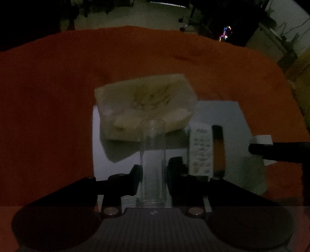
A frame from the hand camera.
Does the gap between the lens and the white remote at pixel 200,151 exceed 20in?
No.
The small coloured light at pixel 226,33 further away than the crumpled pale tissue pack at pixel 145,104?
Yes.
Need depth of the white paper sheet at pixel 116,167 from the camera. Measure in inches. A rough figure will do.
~9in.
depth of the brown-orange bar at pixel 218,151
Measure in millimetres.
~257mm.
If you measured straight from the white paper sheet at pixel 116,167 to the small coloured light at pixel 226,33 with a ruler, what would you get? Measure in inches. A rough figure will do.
~56in.
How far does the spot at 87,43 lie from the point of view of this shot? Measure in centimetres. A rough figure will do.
~37cm.
